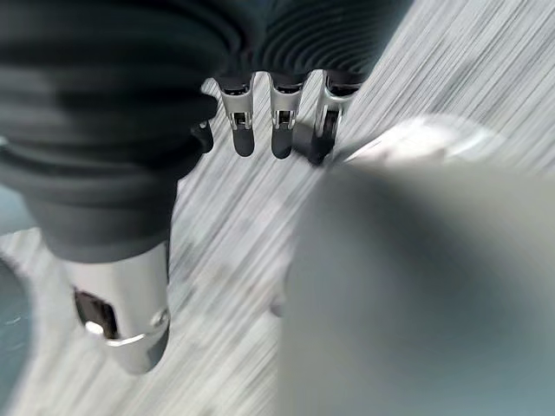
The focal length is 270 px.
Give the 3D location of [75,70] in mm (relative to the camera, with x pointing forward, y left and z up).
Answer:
(42, 29, 23)

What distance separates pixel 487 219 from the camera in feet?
0.360

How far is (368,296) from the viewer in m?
0.136

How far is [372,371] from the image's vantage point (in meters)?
0.106

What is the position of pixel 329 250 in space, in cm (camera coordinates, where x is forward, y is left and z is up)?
(13.8, -3.4, -1.5)

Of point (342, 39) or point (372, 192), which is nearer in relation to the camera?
point (342, 39)

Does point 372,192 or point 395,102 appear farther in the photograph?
point 395,102

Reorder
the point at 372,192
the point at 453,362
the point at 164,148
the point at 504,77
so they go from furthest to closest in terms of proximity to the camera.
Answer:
the point at 504,77, the point at 372,192, the point at 453,362, the point at 164,148

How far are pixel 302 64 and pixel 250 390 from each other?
0.800 m

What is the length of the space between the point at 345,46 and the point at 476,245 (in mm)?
93

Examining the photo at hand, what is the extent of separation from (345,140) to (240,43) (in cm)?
51.3

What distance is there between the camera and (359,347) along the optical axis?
11.7cm

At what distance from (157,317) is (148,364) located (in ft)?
0.059

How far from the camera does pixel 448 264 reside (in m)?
0.134

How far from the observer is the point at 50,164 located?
52 millimetres

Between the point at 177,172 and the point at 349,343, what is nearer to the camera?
the point at 177,172

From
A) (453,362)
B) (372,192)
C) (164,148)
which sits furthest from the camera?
(372,192)

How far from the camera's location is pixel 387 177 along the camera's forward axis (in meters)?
0.152

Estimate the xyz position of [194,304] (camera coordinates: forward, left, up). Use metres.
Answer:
(0.671, 0.170, -0.206)

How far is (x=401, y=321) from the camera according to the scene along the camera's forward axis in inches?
4.65

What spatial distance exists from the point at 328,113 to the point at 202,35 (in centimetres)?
9.9

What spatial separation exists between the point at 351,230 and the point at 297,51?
0.296 ft

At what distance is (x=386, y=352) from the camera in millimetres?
110
